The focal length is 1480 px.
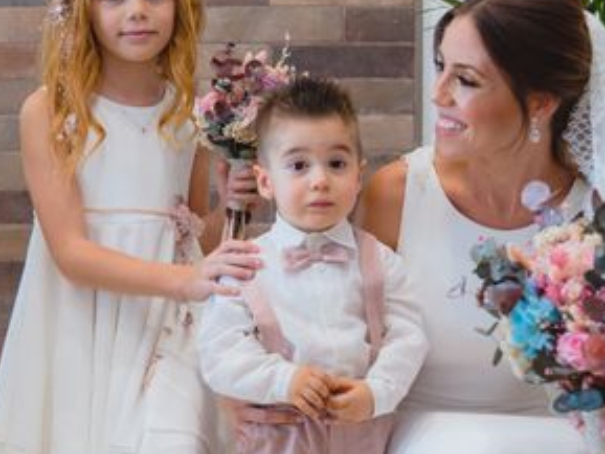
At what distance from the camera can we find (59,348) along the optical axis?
9.66ft

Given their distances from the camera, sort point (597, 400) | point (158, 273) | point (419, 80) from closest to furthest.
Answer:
point (597, 400), point (158, 273), point (419, 80)

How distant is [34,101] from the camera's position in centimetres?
298

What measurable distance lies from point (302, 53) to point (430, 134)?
0.41m

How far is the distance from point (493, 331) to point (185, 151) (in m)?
0.84

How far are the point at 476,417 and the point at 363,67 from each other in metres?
1.58

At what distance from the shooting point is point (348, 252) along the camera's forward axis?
2685 millimetres

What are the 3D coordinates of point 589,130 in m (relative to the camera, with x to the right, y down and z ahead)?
(0.53, -0.18, 2.79)

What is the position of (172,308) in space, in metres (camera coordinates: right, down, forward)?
(-0.26, 0.16, 2.96)

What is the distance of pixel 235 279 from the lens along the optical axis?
8.75 ft

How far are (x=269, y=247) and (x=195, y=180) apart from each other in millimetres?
483

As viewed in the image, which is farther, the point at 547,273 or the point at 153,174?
the point at 153,174

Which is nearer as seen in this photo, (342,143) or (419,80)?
(342,143)

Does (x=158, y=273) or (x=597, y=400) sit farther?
(x=158, y=273)

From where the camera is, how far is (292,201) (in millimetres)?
2631

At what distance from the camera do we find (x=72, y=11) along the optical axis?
2.95 m

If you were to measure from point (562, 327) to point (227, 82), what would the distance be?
0.82m

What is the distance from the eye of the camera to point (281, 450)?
2.62 meters

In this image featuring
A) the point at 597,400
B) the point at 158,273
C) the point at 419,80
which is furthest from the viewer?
the point at 419,80

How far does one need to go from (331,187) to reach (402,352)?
319mm

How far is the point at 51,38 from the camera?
2970 mm

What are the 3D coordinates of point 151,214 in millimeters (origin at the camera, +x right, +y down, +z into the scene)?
(-304, -25, 2974)

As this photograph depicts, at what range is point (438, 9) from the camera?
3.97m
